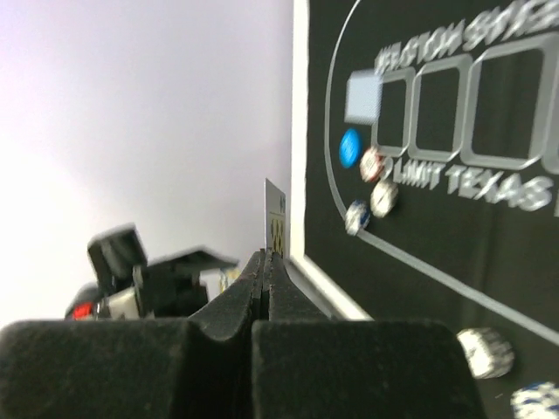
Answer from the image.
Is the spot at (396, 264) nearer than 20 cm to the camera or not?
No
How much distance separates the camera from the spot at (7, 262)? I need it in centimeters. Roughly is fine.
Roughly 71 cm
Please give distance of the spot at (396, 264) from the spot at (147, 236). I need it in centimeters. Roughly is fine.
Roughly 57 cm
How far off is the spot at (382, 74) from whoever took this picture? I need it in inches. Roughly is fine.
Roughly 17 in
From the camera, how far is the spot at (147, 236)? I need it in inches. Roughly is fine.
Roughly 31 in
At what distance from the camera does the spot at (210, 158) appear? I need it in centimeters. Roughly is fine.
Roughly 79 cm
